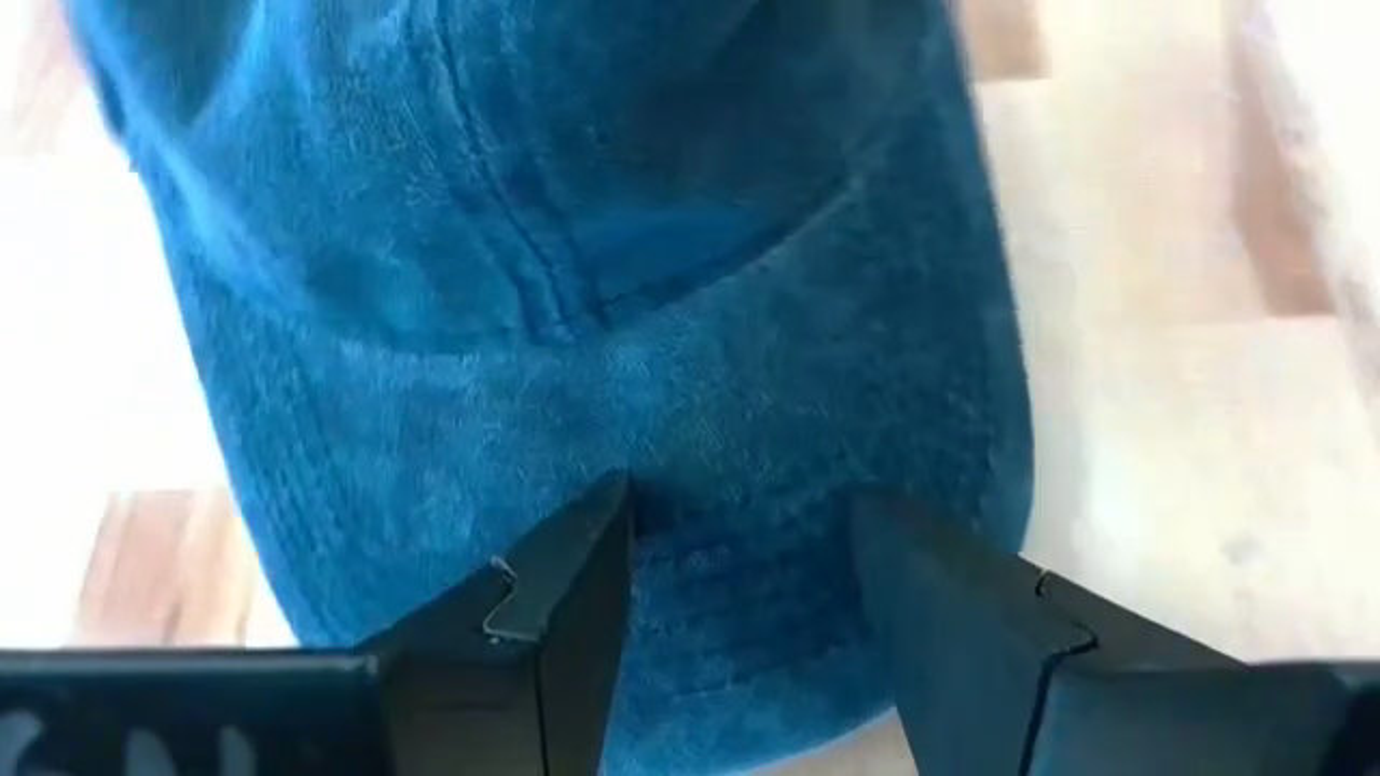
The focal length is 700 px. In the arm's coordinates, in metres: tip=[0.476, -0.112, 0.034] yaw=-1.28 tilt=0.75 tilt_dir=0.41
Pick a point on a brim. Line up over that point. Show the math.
Brim: at (736, 645)
Going straight down, the gripper lands at: (760, 517)
Gap right in the picture ≈ -0.004 m
Gap up in the picture ≈ -0.018 m
Picture right, in the arm's axes = (cos(yaw), sin(yaw)) = (cos(-1.28), sin(-1.28)) = (0.287, -0.958)
Picture up, in the arm's axes = (-sin(yaw), cos(yaw)) = (0.958, 0.287)
Move = gap right × picture right + gap up × picture up = -0.004 × (0.287, -0.958) + (-0.018) × (0.958, 0.287) = (-0.018, -0.001) m
Goal = tip + move = (0.476, -0.112) + (-0.018, -0.001) = (0.458, -0.113) m
Distance to move = √((-0.018)² + (-0.001)²) = 0.018 m
Lined up to begin with (within 0.02 m)? 0.018 < 0.02, so yes
